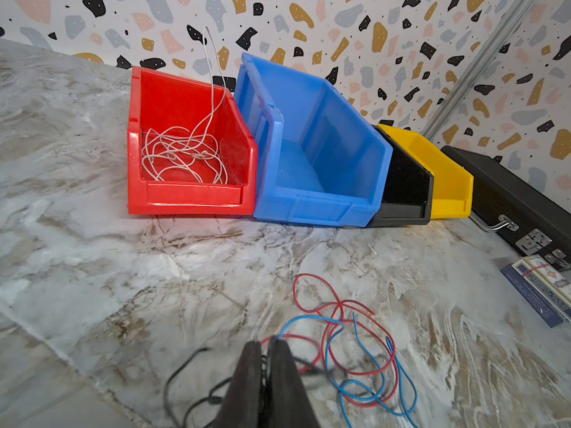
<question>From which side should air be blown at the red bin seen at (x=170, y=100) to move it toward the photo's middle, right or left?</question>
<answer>left</answer>
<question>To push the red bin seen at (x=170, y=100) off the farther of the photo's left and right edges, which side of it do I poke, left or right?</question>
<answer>left</answer>
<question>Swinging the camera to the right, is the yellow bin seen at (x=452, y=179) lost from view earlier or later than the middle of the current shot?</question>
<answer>later</answer>
